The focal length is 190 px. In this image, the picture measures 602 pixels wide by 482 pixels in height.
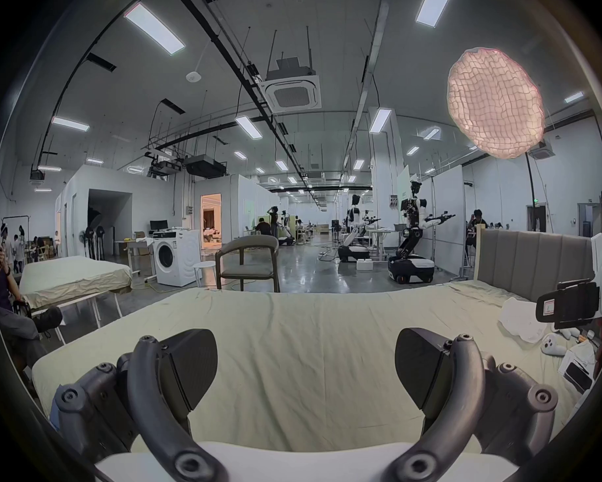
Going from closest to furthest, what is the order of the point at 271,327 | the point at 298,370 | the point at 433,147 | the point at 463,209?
the point at 298,370, the point at 271,327, the point at 463,209, the point at 433,147

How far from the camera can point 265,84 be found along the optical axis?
2.36 metres

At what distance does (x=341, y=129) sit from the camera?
609.6cm

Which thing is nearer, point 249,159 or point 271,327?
point 271,327

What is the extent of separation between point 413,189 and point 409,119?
5397mm

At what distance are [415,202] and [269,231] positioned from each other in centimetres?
519.4

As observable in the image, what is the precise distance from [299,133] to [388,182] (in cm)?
395.1

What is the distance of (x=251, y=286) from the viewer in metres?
2.89

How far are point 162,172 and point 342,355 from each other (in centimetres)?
850.3

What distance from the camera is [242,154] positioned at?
7.42 metres

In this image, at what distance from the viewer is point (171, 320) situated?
633mm

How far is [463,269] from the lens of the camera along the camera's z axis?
6.931ft

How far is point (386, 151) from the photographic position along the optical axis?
216.76 inches

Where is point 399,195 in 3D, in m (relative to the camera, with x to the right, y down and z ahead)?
(2.465, -1.150, 4.172)

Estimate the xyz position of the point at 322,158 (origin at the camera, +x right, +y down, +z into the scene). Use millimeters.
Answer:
(958, -3802, 7993)

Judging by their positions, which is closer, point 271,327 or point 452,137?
point 271,327

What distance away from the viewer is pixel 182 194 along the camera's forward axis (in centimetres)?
653.6

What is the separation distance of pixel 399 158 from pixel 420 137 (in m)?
1.96

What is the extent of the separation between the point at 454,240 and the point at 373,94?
503.5 cm

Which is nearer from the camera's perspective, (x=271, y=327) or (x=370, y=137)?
(x=271, y=327)

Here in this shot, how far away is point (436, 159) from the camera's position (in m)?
6.59

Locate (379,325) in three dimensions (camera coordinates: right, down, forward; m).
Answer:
(0.297, 0.320, 0.623)

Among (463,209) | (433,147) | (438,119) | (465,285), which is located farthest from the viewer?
(433,147)
